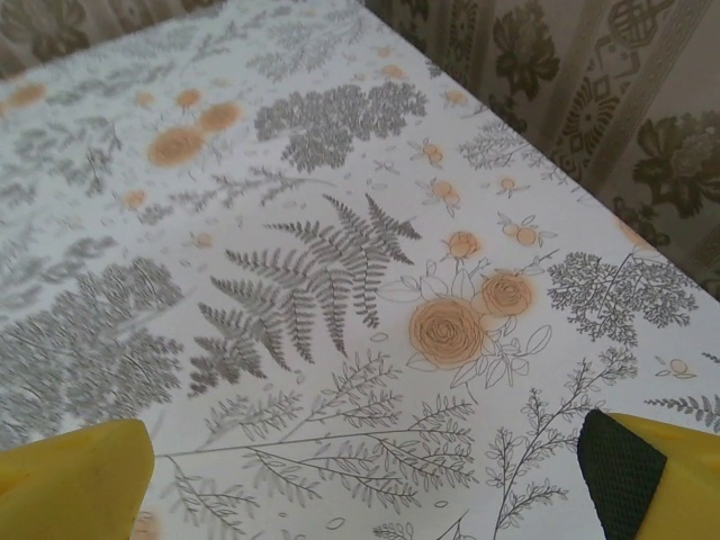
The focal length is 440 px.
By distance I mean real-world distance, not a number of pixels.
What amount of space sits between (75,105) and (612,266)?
413mm

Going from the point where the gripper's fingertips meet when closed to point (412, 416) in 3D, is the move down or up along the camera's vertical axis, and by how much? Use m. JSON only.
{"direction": "down", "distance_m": 0.036}

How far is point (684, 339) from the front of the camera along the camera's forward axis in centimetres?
22.5

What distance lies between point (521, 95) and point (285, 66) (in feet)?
0.638

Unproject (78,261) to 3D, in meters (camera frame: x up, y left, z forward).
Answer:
(0.005, 0.179, 0.273)

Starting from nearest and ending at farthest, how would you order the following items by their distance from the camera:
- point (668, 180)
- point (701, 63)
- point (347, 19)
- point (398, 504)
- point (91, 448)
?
point (91, 448), point (398, 504), point (701, 63), point (668, 180), point (347, 19)

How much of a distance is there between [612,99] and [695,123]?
5.3cm

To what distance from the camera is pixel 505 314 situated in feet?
0.782

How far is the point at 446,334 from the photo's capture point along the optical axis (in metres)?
0.235

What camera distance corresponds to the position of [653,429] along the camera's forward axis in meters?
0.080

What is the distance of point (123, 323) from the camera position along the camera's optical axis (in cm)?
24.8

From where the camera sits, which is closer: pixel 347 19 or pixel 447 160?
pixel 447 160

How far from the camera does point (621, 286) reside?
243 mm

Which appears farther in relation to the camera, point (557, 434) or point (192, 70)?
point (192, 70)

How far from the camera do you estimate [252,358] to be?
0.766 feet

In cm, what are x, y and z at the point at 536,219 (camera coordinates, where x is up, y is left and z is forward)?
(3.1, -10.6, 27.0)

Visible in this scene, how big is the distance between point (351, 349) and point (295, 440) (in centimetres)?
5.3

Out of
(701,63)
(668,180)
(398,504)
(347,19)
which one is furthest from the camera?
(347,19)

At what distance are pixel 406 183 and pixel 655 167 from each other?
15.7 centimetres

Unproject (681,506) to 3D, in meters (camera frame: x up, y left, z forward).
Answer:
(-0.036, -0.049, 0.067)

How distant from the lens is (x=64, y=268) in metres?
0.271

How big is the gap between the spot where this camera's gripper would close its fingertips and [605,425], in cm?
4.7

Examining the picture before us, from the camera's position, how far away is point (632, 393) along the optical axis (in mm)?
213

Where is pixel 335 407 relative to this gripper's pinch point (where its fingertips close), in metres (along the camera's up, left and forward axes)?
(-0.033, 0.015, 0.124)

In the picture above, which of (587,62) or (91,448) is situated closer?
(91,448)

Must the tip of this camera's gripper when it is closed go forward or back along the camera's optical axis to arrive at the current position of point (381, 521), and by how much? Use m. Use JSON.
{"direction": "forward", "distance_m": 0.097}

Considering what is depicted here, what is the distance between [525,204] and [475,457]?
156 mm
